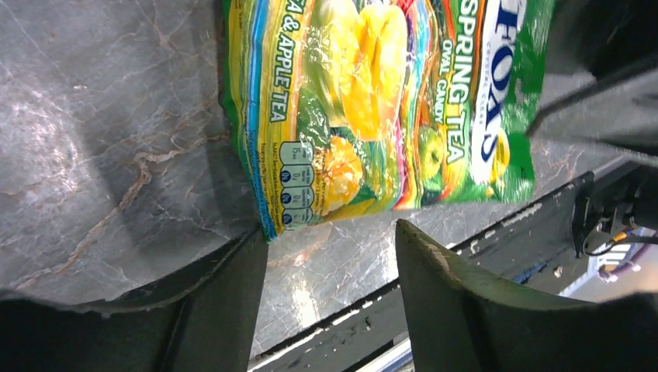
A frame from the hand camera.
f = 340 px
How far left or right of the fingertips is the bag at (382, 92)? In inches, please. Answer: right 0.9
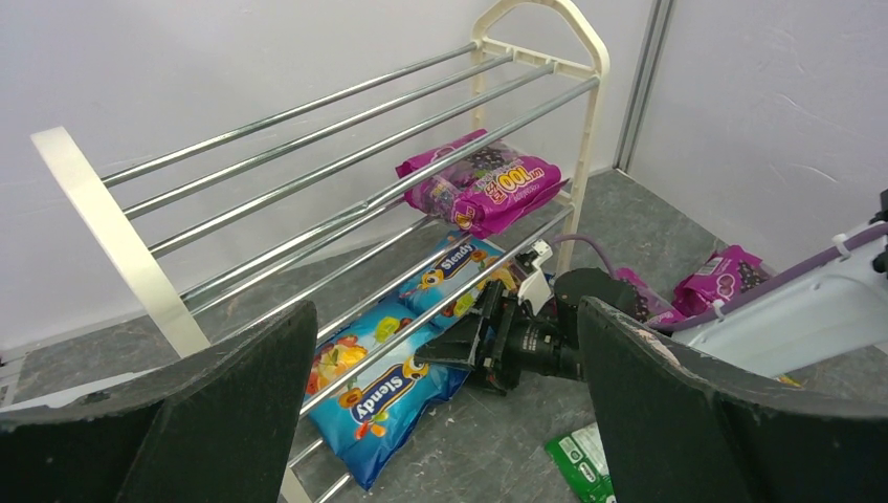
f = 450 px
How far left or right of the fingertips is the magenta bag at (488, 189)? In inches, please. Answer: right 1.8
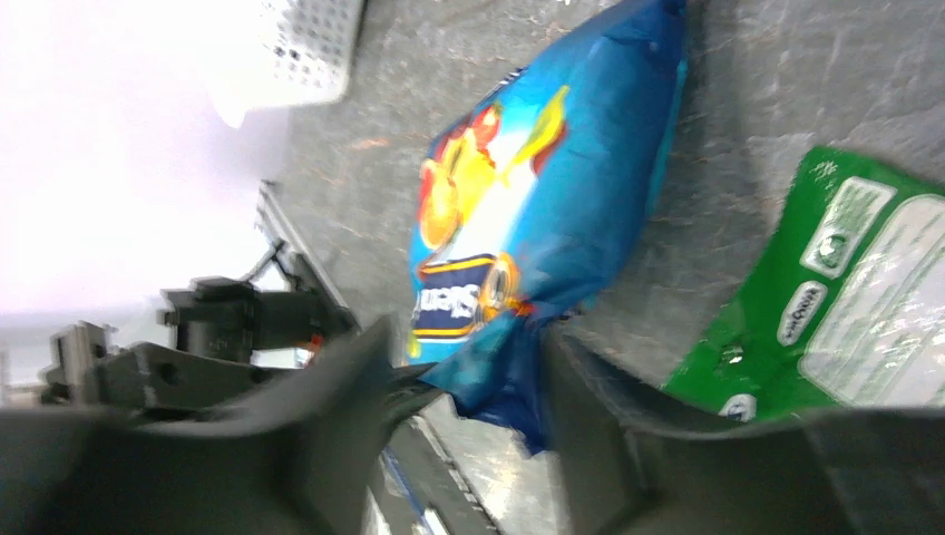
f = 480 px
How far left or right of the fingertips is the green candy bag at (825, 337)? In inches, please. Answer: right 4.2
